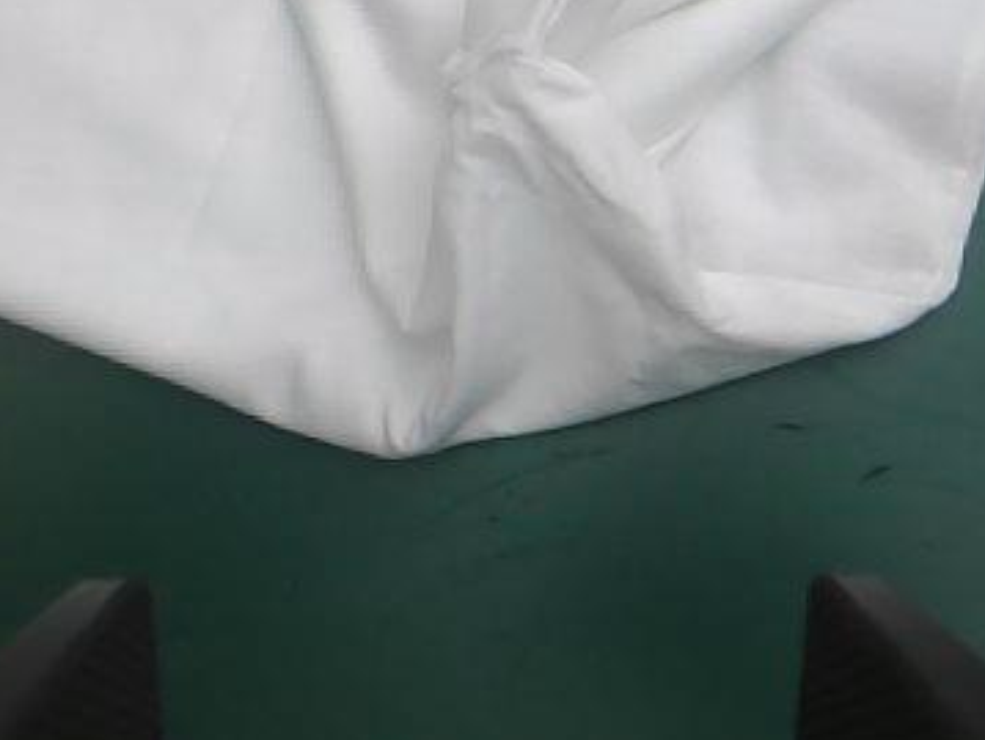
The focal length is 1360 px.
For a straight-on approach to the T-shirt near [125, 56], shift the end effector 8.0 cm left and 1.8 cm up.
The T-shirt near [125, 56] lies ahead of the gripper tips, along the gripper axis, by 21.9 cm.
